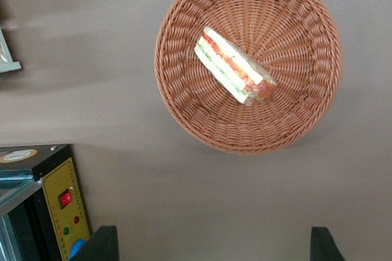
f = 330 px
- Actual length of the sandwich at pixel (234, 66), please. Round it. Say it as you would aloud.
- five inches
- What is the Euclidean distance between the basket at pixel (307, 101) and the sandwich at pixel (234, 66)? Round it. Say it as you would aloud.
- six inches
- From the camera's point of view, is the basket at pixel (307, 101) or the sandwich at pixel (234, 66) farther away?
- the basket
